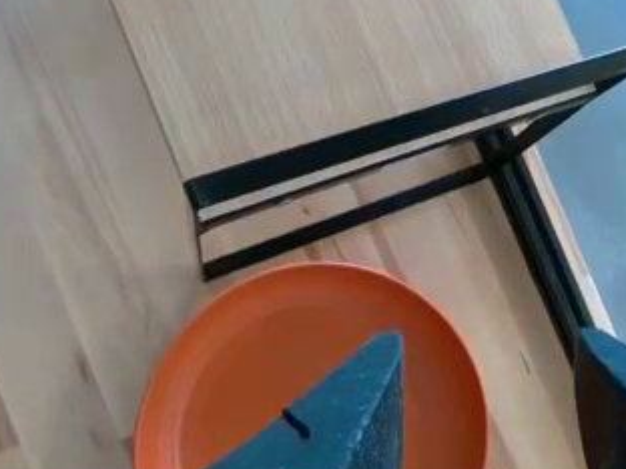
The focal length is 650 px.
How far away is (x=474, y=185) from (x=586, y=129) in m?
1.176

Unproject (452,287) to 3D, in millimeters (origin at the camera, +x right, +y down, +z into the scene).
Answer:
(93, 35, 425)

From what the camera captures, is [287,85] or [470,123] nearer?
[470,123]

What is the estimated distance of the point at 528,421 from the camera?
41.6 cm

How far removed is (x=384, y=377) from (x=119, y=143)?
13.93 inches

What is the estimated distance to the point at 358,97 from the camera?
0.279 metres

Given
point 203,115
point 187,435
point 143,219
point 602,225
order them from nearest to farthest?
point 203,115 < point 187,435 < point 143,219 < point 602,225

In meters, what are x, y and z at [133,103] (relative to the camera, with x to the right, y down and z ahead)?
(-0.104, -0.078, 0.415)

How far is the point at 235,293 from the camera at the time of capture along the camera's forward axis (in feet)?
1.228

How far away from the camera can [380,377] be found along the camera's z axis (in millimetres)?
84

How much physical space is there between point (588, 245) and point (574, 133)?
270 mm

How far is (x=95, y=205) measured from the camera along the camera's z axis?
40.0 centimetres

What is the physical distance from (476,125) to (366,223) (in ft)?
0.549

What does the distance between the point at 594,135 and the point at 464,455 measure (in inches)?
50.51

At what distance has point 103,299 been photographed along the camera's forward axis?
391mm

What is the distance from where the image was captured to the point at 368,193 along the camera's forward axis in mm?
427

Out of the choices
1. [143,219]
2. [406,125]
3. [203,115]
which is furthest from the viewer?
[143,219]

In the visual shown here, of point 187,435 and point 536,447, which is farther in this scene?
point 536,447

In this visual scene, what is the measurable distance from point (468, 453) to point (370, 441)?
33.9 cm

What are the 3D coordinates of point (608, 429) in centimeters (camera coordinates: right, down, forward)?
(4.0, 2.7, 8.3)

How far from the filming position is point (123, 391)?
38.3 cm

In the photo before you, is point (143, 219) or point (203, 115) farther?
point (143, 219)

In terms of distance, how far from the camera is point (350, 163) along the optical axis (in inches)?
9.61
